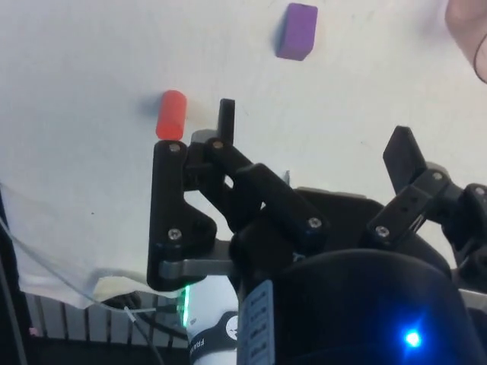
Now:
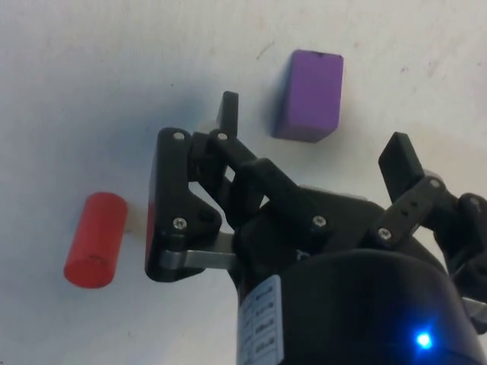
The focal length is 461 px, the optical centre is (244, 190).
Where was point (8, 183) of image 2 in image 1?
[118, 83]
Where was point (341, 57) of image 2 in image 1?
[316, 7]
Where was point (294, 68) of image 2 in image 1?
[289, 13]
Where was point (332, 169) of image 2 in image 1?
[313, 79]
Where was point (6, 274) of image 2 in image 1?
[108, 146]
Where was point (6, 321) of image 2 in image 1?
[102, 181]
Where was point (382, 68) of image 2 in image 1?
[341, 15]
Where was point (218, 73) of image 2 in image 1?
[245, 16]
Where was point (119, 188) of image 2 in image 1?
[183, 88]
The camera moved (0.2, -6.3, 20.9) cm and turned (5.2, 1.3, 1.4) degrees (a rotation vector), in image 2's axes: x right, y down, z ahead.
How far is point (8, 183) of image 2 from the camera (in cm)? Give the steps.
Same point in image 1: (118, 83)
Lens distortion: small
Corrected for the turn = (118, 83) rotated by (-5.2, -1.3, -1.4) degrees = (107, 129)
Shift in x = 107 − 8 = 99 px
Pixels from centre = 107 − 244 = -137 px
Depth = (focal length × move right − pixels from centre × move ahead) ÷ shift = (461 × 0.2 − (-137) × 20.9) ÷ 99 = (92.2 − (-2863.3)) ÷ 99 = 2955.5 ÷ 99 = 29.9 cm
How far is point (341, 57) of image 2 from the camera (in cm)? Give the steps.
Same point in image 1: (316, 7)
Lens distortion: small
Corrected for the turn = (316, 7) rotated by (-5.2, -1.3, -1.4) degrees = (299, 53)
Shift in x = 299 − 341 = -42 px
Pixels from centre = 299 − 244 = 55 px
Depth = (focal length × move right − pixels from centre × move ahead) ÷ shift = (461 × 0.2 − 55 × 20.9) ÷ (-42) = (92.2 − 1149.5) ÷ (-42) = -1057.3 ÷ (-42) = 25.2 cm
